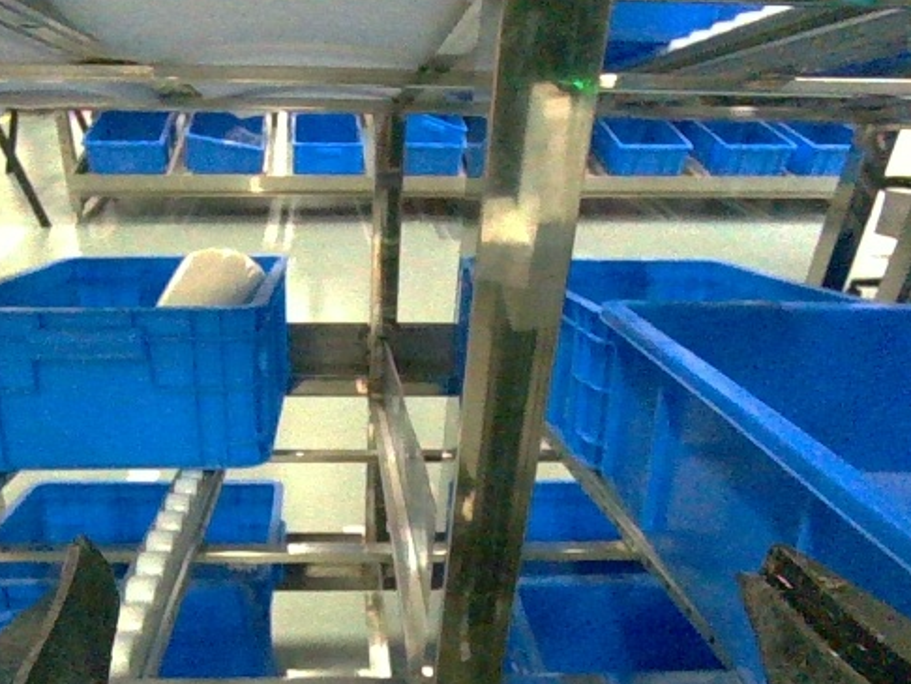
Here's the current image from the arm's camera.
[request] Distance between end-effector fingertips and the large blue bin located at 769,424? Roughly is fine.
[reply] ~37 cm
